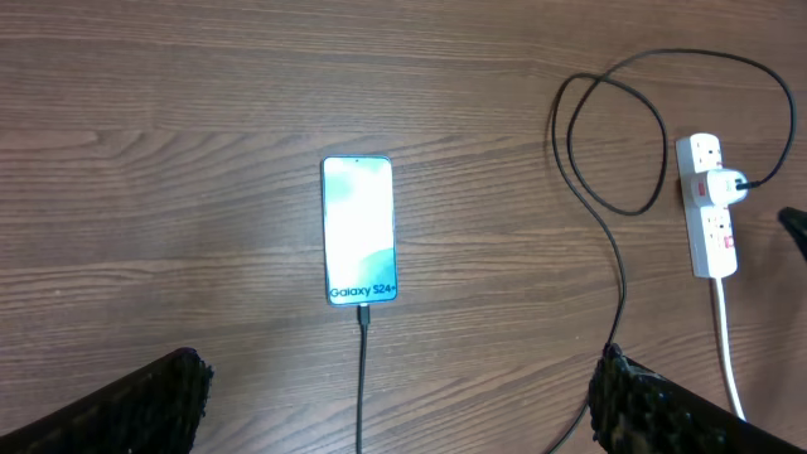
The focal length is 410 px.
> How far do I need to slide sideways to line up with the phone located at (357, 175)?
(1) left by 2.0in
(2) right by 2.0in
1
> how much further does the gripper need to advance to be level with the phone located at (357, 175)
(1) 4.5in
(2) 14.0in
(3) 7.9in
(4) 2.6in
2
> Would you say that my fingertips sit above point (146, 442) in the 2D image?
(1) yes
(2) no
1
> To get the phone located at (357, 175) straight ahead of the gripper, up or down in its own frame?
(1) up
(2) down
2
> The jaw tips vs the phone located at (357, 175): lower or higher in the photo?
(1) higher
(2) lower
2
